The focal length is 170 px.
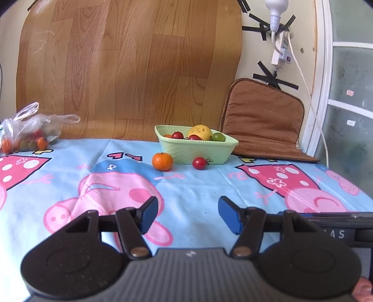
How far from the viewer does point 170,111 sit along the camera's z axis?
1.672 ft

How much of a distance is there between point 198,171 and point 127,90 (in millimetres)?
319

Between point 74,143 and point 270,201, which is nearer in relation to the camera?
point 270,201

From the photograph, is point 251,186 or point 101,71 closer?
point 251,186

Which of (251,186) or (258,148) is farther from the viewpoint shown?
(258,148)

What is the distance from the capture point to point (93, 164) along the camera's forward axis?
0.286m

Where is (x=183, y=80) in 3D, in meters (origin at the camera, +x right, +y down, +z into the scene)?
(-0.020, -0.230, 0.469)

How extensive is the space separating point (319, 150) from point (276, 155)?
345mm

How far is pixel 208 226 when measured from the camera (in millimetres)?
191

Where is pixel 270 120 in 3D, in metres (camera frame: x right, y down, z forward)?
(0.286, -0.143, 0.571)

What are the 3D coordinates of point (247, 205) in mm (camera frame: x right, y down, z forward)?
(81, 66, 236)

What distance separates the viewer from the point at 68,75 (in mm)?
380

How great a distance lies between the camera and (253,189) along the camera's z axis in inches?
10.95

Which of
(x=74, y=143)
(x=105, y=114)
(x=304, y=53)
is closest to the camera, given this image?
(x=74, y=143)

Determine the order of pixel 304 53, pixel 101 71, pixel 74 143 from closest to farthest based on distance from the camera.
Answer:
pixel 74 143 < pixel 101 71 < pixel 304 53

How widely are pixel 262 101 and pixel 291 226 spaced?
55.5 centimetres

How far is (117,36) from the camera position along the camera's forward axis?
0.366m

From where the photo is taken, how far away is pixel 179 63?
0.436 m

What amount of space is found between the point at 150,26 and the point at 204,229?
0.506 m

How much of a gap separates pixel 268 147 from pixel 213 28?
436 mm

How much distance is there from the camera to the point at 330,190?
11.94 inches

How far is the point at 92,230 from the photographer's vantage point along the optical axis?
0.067 metres

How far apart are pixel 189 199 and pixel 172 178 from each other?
6.4 centimetres
